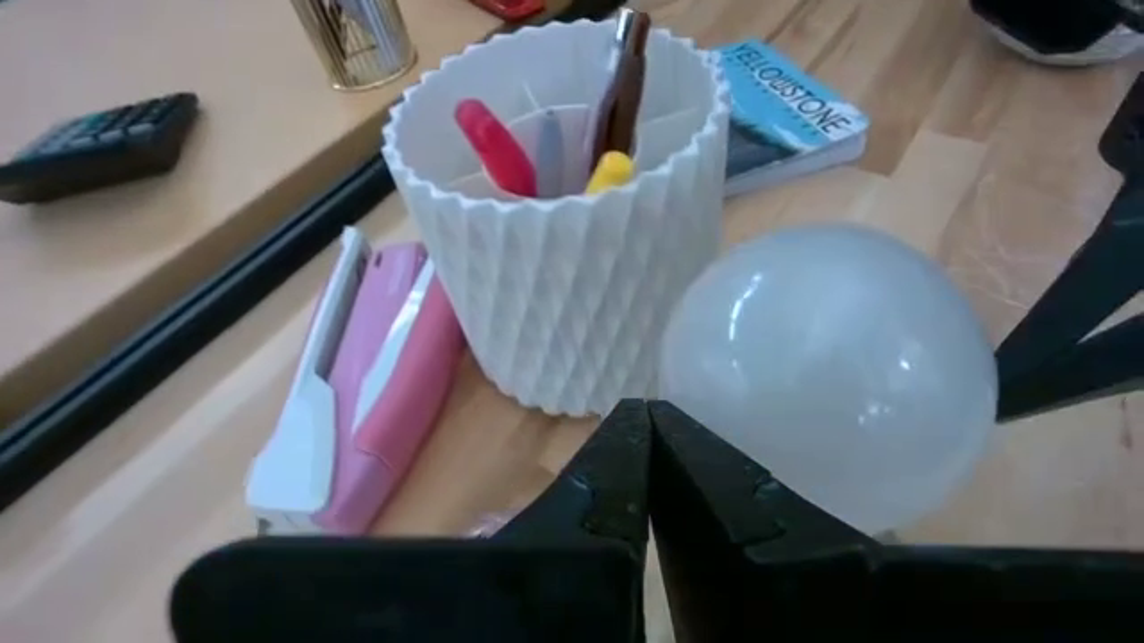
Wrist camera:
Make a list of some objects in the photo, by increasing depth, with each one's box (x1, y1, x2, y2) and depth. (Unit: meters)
- yellow pen: [586, 150, 635, 195], 0.160 m
- red pen: [454, 98, 536, 198], 0.185 m
- white textured cup: [383, 21, 729, 416], 0.190 m
- brown pen: [590, 9, 651, 171], 0.203 m
- pink stapler: [245, 229, 465, 534], 0.252 m
- black calculator: [0, 93, 198, 204], 0.410 m
- gold wire cup: [291, 0, 416, 91], 0.466 m

